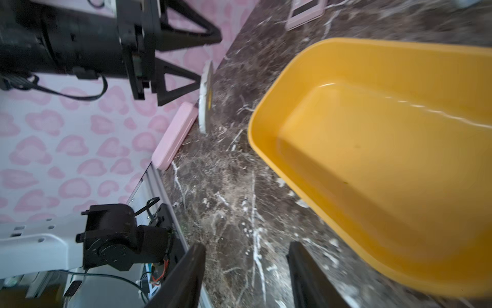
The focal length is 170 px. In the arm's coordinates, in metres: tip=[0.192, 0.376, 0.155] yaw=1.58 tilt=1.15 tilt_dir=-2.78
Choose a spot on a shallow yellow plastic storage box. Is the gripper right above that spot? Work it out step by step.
Shallow yellow plastic storage box: at (371, 122)
Spot straight below the gripper: (324, 263)
Offset right in the picture: about 0.090 m
Offset up in the picture: about 0.138 m
Picture right, in the arm's axes = (cos(yaw), sin(yaw)) = (cos(1.58), sin(1.58)) = (-0.009, 1.000)
Picture up, in the arm's axes = (-sin(yaw), cos(yaw)) = (-1.000, -0.009)
Move = offset right * picture right + offset up * picture up = 0.090 * (-0.009, 1.000) + 0.138 * (-1.000, -0.009) = (-0.139, 0.089) m
Goal = tip + move = (0.192, 0.376) + (-0.139, 0.089) = (0.053, 0.465) m
Distance to move = sqrt((-0.139)^2 + 0.089^2) = 0.165 m
Lined up (within 0.02 m)? 0.165 >= 0.02, so no
